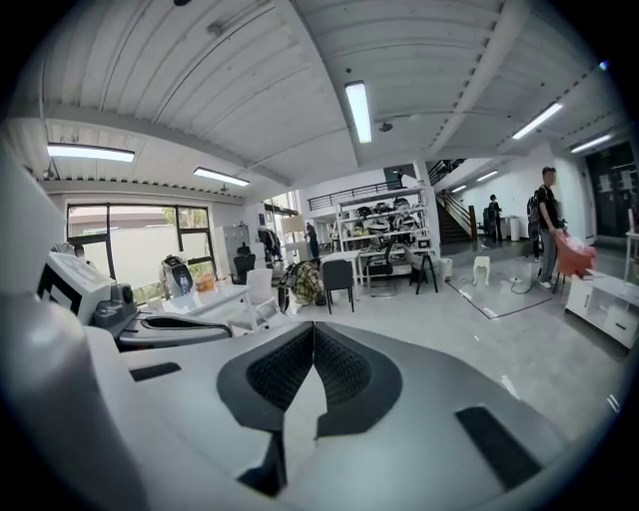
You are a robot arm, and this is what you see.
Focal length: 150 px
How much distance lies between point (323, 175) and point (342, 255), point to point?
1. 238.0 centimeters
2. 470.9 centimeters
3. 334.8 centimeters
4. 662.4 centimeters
1

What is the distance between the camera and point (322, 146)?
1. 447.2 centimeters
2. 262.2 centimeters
2

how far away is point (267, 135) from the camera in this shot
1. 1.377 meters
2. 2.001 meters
2

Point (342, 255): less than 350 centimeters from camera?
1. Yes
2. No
1

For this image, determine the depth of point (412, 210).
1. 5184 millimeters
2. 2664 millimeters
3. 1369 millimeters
2

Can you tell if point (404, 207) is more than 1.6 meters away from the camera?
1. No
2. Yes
2

